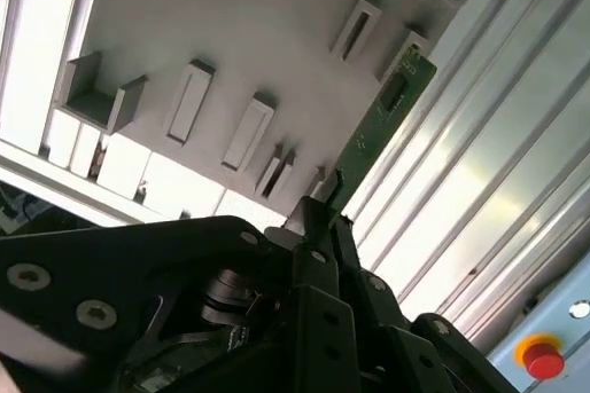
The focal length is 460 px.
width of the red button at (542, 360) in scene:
2.8 cm
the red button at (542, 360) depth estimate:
35.8 cm
